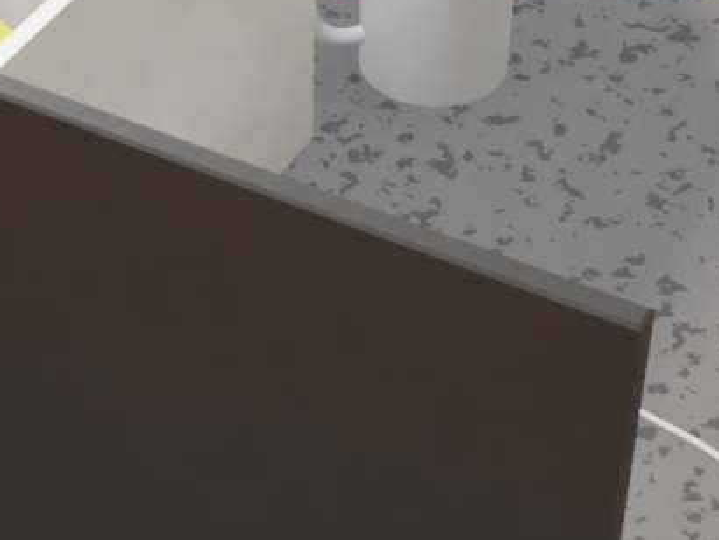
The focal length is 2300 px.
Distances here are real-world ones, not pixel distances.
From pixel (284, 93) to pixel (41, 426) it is 21.8 inches.
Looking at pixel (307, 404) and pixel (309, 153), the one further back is pixel (309, 153).
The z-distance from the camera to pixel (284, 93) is 45.9 inches.
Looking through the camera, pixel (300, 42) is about 45.8 inches away.
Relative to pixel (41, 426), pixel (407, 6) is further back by 22.5 inches.
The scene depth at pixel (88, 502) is 25.2 inches.
